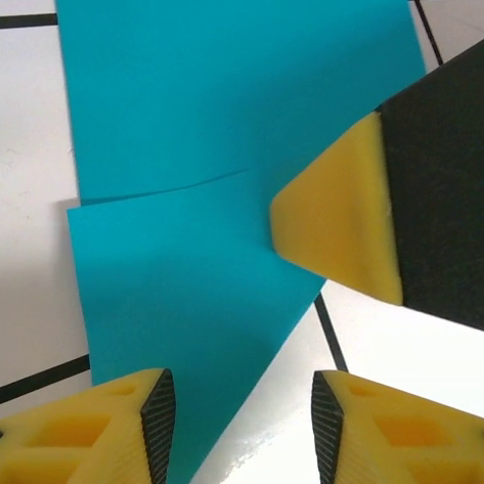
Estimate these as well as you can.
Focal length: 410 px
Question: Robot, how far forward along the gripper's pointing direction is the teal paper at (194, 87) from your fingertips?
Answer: ~0.07 meters

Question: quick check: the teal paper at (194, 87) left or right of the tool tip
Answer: left

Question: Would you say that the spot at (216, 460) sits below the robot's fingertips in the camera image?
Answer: yes

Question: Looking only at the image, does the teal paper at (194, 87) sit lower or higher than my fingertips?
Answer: higher

